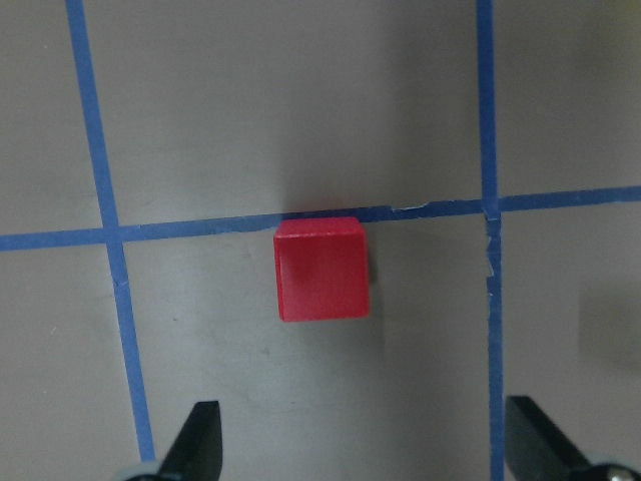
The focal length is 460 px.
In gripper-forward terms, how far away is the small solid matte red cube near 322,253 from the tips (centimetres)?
Around 9.0 cm.

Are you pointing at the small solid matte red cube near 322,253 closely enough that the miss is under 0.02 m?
No.

